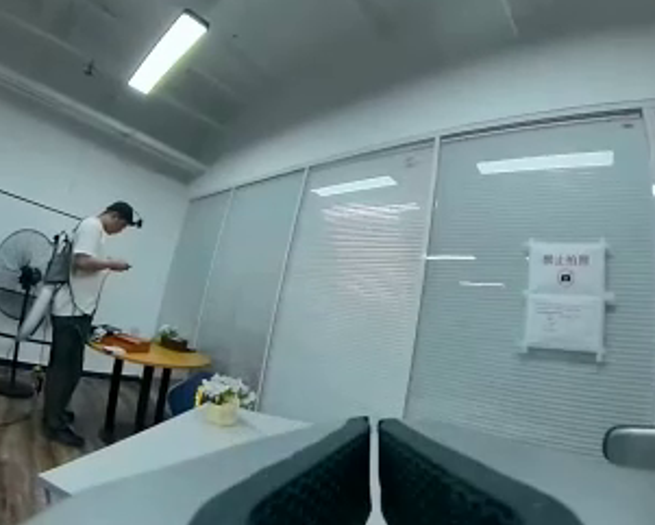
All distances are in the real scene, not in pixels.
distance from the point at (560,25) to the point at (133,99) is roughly 4.54 metres
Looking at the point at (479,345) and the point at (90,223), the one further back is the point at (90,223).
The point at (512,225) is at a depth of 1.40 metres.
